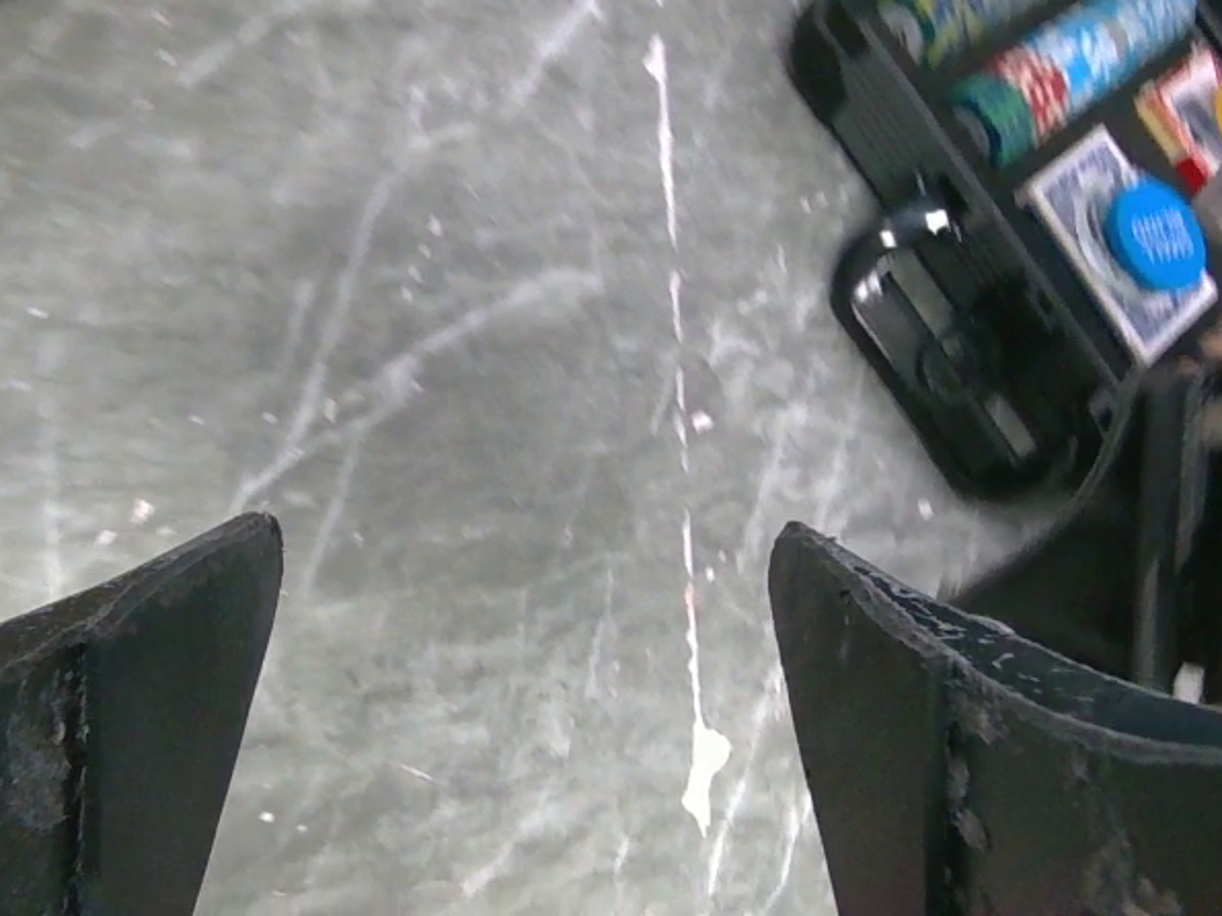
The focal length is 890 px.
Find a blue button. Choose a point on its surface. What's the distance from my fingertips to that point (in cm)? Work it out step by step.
Where the fingertips would meet: at (519, 533), depth ≈ 14.9 cm
Blue button: at (1153, 235), depth ≈ 36.4 cm
Ahead = object depth − fingertip depth = 36.4 − 14.9 = 21.5 cm
Right of the fingertips ≈ 25.4 cm
Down from the fingertips ≈ -9.8 cm
Total distance = √(ahead² + right² + down²) = √(21.5² + 25.4² + (-9.8)²) = 34.7 cm
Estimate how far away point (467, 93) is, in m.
0.354
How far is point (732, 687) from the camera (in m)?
0.332
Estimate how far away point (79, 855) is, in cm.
8.7
